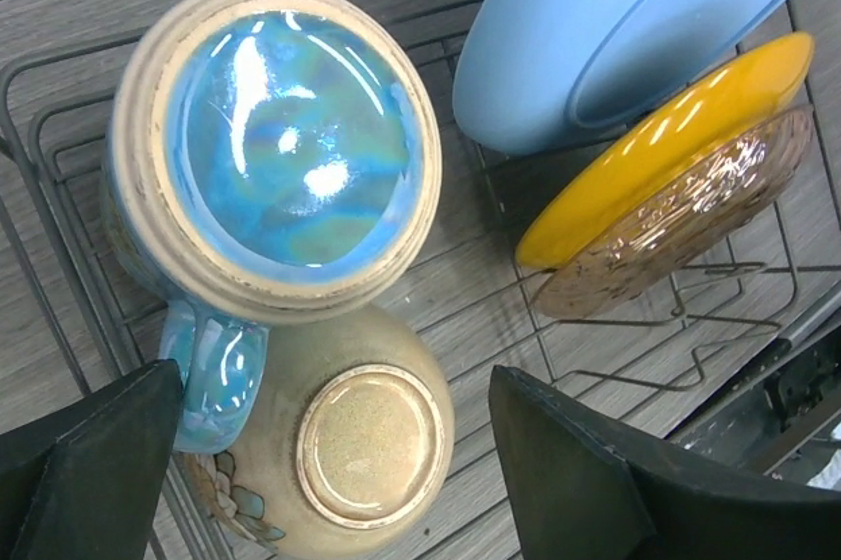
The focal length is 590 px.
Query: If the gripper were to line up with the yellow plate at column 745, row 92, would it shift left or right?
Result: Right
Query: If the end effector travels 7.7 centimetres straight along where it's pointed, does it stop short of the yellow plate at column 745, row 92? Write 1 for yes and 0 for no.
Result: 1
Query: Tell me how far into the scene the blue mug at column 273, row 159 sits, measured from the camera. Measure in cm. A rough figure will do. Write numbers in words.
Result: Fourteen centimetres
Query: Is the blue plate at column 587, row 45 less than 28 centimetres from where the fingers end? Write 1 for yes and 0 for no.
Result: 1
Query: Check: the blue mug at column 273, row 159 lies to the left of the end effector? Write 1 for yes and 0 for no.
Result: 1
